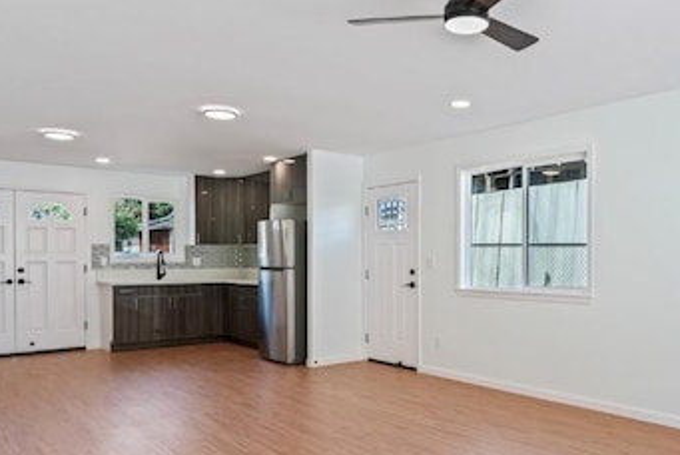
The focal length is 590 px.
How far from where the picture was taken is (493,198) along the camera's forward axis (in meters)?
5.73

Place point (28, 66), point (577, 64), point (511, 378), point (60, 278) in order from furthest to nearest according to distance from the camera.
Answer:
1. point (60, 278)
2. point (511, 378)
3. point (28, 66)
4. point (577, 64)

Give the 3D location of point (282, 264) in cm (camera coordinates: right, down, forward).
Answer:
(-62, 45, 721)

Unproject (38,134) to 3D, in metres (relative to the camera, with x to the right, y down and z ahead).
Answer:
(-2.88, -0.89, 6.63)

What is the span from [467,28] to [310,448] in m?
2.81

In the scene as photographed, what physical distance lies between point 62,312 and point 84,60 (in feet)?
18.0

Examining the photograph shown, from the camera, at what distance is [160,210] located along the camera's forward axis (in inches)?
373

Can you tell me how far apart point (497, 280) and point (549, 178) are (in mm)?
1148

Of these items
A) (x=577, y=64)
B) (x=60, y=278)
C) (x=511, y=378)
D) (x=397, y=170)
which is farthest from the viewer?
(x=60, y=278)

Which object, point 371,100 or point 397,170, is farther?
point 397,170

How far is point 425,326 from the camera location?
6331 mm

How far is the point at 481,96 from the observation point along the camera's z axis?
4.49 m

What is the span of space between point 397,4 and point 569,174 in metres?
2.68

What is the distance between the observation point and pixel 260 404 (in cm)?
522

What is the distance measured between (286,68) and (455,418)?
284 cm

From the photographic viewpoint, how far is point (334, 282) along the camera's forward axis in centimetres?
708

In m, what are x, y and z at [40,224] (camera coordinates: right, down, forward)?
(-3.76, -0.01, 8.63)

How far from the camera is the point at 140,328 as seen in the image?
341 inches

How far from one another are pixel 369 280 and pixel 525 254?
2.34m

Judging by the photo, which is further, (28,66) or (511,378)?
(511,378)

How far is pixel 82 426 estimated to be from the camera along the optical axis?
4.82 meters

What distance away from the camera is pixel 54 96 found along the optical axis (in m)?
5.06

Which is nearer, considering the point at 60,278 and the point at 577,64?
the point at 577,64
